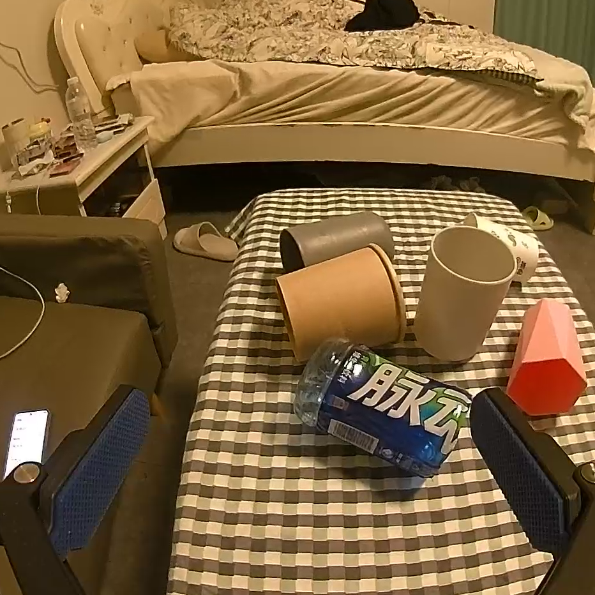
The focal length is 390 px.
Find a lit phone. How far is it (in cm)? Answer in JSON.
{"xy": [27, 442], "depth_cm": 43.9}
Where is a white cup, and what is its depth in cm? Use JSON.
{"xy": [461, 301], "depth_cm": 27.7}
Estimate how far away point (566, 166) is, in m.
1.22
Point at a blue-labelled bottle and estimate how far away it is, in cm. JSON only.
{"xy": [384, 410], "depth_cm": 22.8}
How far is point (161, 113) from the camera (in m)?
1.21
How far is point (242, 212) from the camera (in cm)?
58.6
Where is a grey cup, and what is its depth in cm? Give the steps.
Position in the image: (336, 241)
Edges: (280, 246), (391, 235)
Apparent size = √((391 - 280)² + (246 - 235)²) = 112 px
Actual size ≈ 11.2 cm
Depth = focal length × actual size / apparent size = 390 × 11.2 / 112 = 39.0 cm
